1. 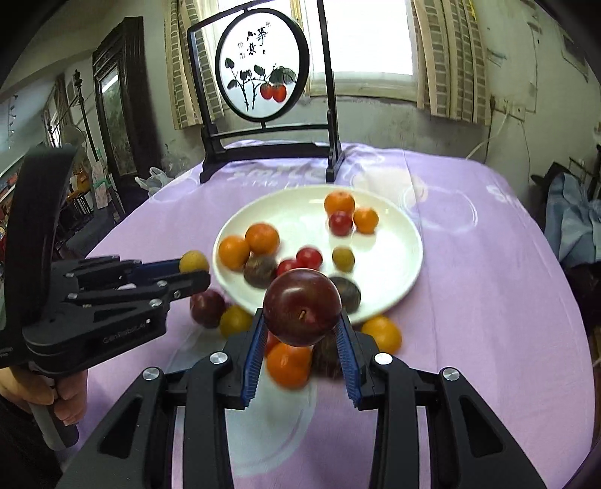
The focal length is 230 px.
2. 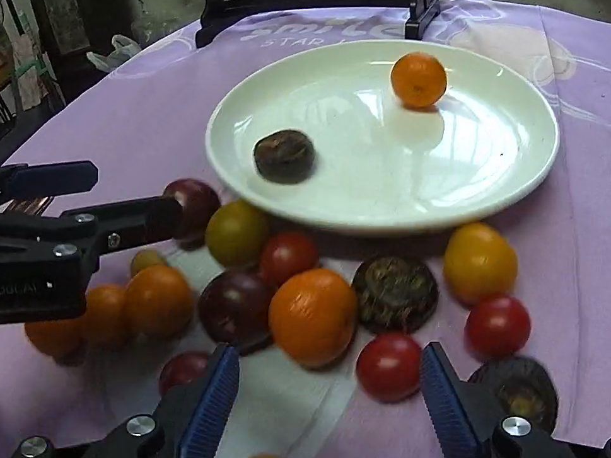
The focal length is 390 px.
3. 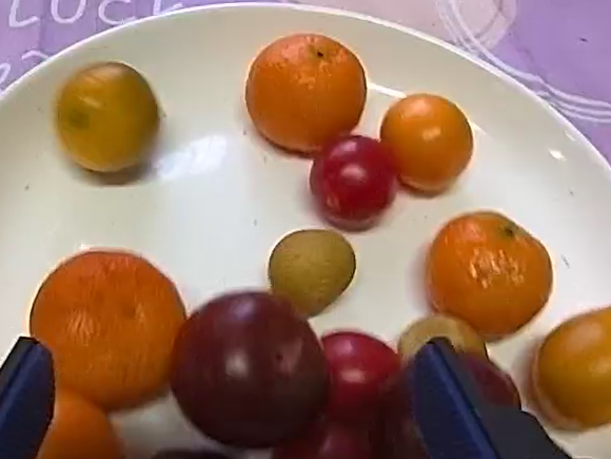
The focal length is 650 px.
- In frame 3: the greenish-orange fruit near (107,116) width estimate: 3.7 cm
